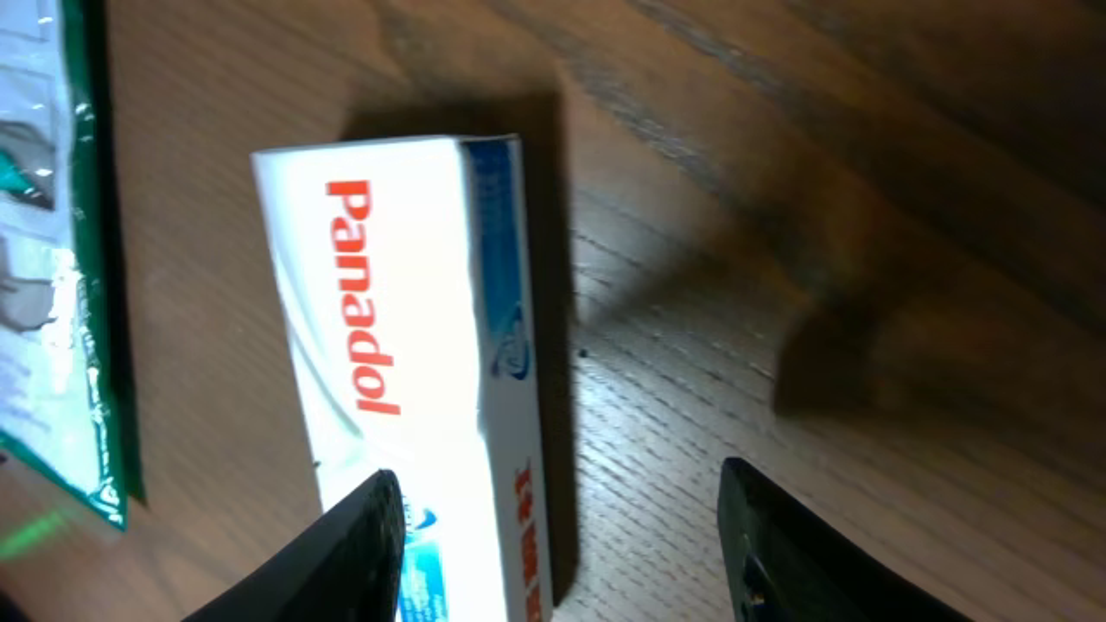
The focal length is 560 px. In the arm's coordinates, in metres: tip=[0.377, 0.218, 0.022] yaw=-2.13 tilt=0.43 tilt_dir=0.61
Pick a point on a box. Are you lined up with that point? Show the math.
Box: pixel (393, 213)
Spot straight below the gripper: (606, 429)
Offset right in the image ≈ -0.033 m
Offset up in the image ≈ 0.049 m
Image right, in the arm's axes = (cos(yaw), sin(yaw)) = (cos(-2.13), sin(-2.13)) = (-0.531, -0.848)
Image up, in the arm's axes = (-sin(yaw), cos(yaw)) = (0.848, -0.531)
Move = offset right × image right + offset up × image up = -0.033 × (-0.531, -0.848) + 0.049 × (0.848, -0.531) = (0.059, 0.002) m
New position = tip + move = (0.377, 0.218) + (0.059, 0.002) = (0.436, 0.220) m
Distance to move = √(0.059² + 0.002²) = 0.059 m
Lined up (within 0.02 m)? 0.059 ≥ 0.02, so no
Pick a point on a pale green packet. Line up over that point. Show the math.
Pale green packet: pixel (59, 412)
Spot straight below the gripper: (606, 429)
Offset right in the image ≈ -0.197 m
Offset up in the image ≈ -0.029 m, after correcting for the viewing angle (in raw pixels, the point is above the landing spot)
Image right, in the arm's axes = (cos(yaw), sin(yaw)) = (cos(-2.13), sin(-2.13)) = (-0.531, -0.848)
Image up, in the arm's axes = (-sin(yaw), cos(yaw)) = (0.848, -0.531)
Move = offset right × image right + offset up × image up = -0.197 × (-0.531, -0.848) + (-0.029) × (0.848, -0.531) = (0.080, 0.182) m
New position = tip + move = (0.377, 0.218) + (0.080, 0.182) = (0.457, 0.400) m
Distance to move = √(0.080² + 0.182²) = 0.199 m
Lined up to begin with (within 0.02 m)? 0.199 ≥ 0.02, so no
